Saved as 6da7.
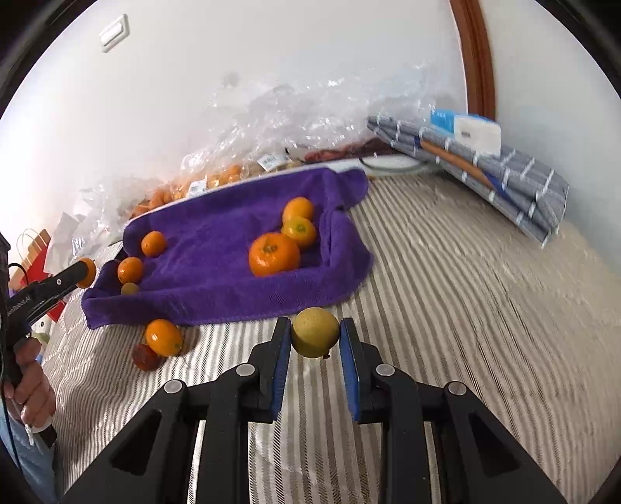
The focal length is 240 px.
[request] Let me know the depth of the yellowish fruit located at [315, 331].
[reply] around 10.9 centimetres
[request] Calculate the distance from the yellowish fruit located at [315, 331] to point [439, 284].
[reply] around 12.6 centimetres
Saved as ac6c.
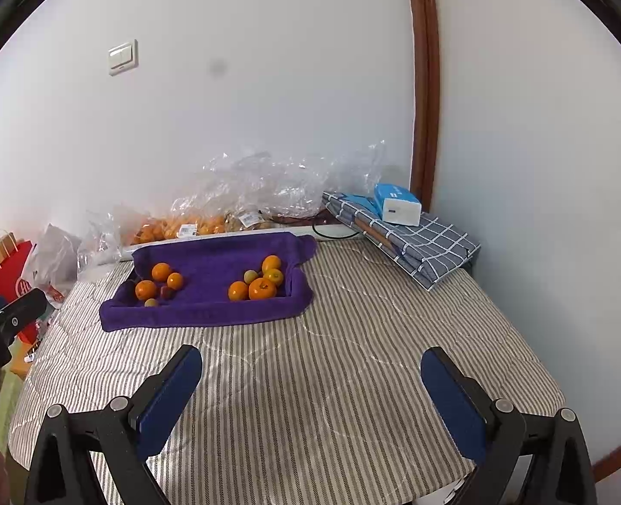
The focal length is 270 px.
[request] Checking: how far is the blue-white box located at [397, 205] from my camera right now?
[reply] around 55.2 centimetres
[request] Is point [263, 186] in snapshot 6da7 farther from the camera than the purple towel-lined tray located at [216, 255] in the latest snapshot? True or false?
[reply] false
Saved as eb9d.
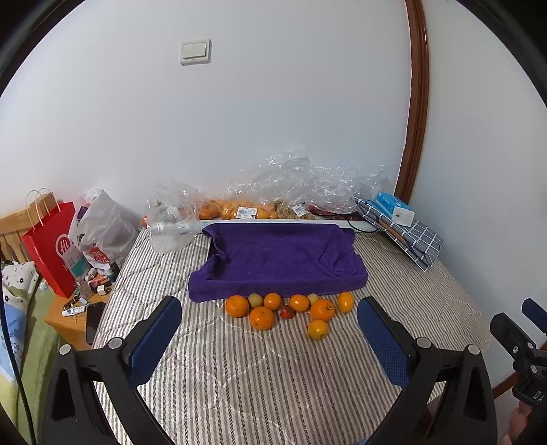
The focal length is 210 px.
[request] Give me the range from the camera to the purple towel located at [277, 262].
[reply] around 47.3 centimetres
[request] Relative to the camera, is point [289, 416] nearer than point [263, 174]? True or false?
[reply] true
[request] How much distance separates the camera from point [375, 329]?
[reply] around 8.7 centimetres
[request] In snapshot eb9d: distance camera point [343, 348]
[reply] around 30.1 centimetres
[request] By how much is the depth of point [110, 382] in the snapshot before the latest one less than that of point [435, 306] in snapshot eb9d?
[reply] 9.1 centimetres
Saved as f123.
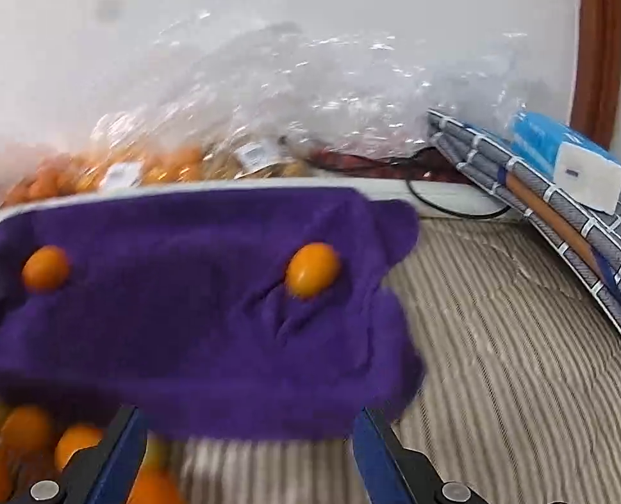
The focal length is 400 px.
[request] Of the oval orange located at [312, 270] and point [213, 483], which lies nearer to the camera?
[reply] point [213, 483]
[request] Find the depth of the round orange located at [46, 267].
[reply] around 27.2 centimetres
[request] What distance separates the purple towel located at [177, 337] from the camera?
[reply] around 24.4 centimetres
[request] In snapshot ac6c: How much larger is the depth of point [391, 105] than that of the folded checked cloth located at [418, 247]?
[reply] around 16.6 centimetres
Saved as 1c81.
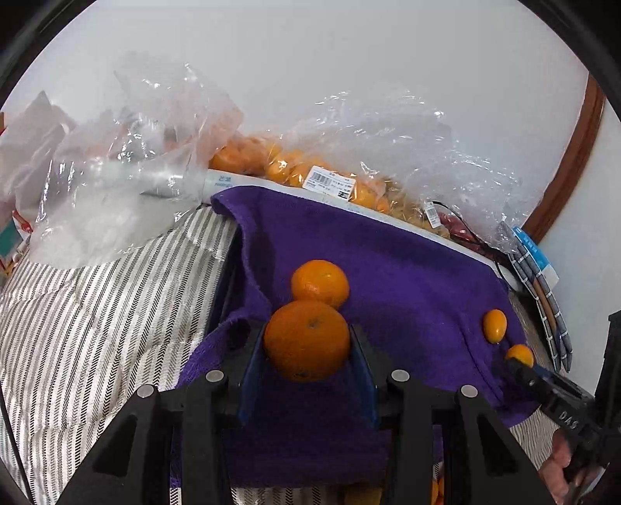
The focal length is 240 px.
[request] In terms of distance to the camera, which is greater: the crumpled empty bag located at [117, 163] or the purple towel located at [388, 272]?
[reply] the purple towel
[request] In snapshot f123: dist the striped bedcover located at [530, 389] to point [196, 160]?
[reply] around 38.5 centimetres
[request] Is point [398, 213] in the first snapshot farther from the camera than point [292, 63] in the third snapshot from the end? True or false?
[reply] false
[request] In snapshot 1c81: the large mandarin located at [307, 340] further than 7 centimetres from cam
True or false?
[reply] true
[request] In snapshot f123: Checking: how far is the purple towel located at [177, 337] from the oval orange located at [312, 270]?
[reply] around 10.0 centimetres
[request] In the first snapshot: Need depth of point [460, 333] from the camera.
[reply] around 14.4 centimetres
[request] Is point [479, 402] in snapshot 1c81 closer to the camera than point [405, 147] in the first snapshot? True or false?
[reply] true
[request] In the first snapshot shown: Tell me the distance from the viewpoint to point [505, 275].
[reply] around 16.6 centimetres
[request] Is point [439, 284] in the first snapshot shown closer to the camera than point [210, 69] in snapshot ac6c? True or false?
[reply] true
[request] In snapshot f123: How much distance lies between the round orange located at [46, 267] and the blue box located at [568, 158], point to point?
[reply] around 48.6 centimetres
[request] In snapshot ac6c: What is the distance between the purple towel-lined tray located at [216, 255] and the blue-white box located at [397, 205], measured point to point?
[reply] around 40.1 centimetres
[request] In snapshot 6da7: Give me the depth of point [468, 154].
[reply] around 21.8 centimetres
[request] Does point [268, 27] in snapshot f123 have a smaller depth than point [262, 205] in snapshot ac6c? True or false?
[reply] true
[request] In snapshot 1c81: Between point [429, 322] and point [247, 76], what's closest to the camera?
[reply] point [429, 322]
